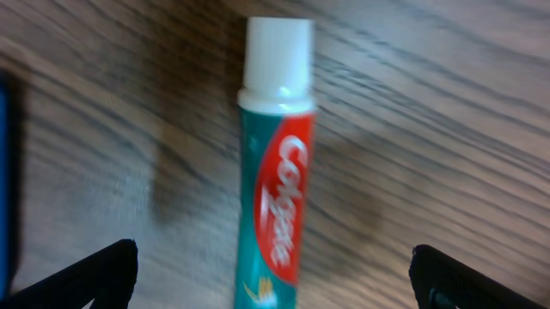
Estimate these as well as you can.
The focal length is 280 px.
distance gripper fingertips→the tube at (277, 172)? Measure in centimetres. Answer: 3.2 centimetres.
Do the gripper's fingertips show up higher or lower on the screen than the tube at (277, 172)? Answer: Lower.
